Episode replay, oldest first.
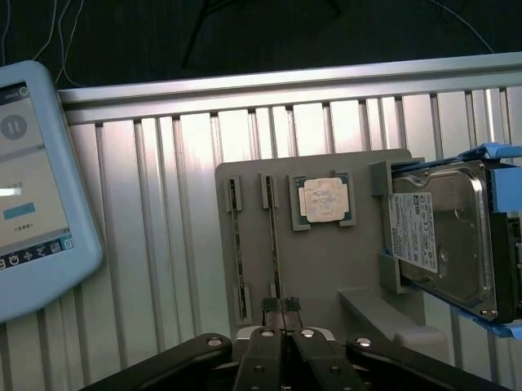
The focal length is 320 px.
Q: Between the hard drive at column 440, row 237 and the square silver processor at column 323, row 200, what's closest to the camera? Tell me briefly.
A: It's the hard drive.
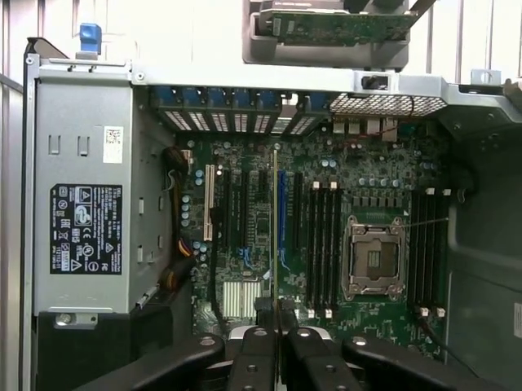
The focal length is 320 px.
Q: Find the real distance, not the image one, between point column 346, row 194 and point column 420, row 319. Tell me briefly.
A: They're about 17.0 cm apart.
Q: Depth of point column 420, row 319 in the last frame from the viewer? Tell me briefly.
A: About 37.3 cm from the camera.
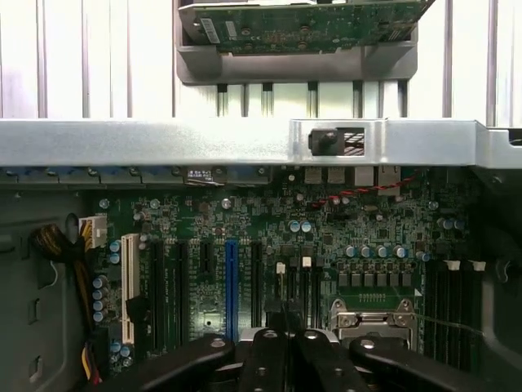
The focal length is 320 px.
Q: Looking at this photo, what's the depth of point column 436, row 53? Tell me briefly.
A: Looks like 27.8 cm.
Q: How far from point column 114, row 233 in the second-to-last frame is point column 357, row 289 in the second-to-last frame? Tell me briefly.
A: The distance is about 28.0 cm.
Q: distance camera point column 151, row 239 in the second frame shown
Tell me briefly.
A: About 28.7 cm from the camera.
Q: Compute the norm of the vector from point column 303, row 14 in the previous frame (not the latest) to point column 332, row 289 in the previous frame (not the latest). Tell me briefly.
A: Approximately 30.1 cm.
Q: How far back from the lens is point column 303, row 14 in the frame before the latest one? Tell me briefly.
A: Looks like 31.3 cm.
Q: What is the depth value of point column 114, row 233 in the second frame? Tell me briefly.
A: Maybe 22.7 cm.
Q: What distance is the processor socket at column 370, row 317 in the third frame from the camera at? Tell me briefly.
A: About 26.4 cm.
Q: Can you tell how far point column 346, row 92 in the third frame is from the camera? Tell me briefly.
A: About 28.0 cm from the camera.
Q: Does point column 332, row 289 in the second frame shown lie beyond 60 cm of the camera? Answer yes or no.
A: No
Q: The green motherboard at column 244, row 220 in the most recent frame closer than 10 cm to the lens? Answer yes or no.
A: No
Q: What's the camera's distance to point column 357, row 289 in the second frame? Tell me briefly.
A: It's about 38.1 cm away.
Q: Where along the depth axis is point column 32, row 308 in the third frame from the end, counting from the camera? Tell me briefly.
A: Depth: 29.2 cm.
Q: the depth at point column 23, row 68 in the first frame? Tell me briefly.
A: Roughly 29.6 cm from the viewpoint.
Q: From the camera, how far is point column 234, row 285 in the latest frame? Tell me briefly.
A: Approximately 26.2 cm.
